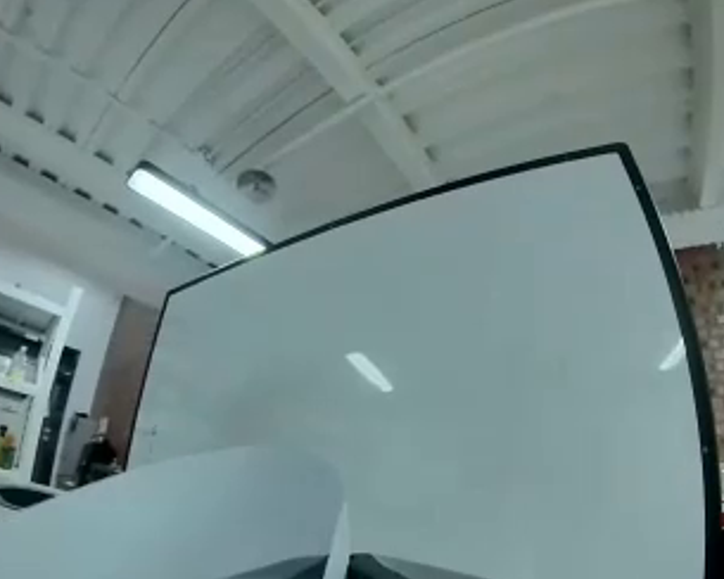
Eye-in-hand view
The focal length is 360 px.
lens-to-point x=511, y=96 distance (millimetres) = 1628
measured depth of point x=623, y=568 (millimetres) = 256
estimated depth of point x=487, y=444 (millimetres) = 398
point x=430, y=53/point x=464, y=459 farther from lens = point x=430, y=53
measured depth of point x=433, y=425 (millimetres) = 445
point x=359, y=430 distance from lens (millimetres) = 492
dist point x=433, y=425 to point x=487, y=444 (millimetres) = 77
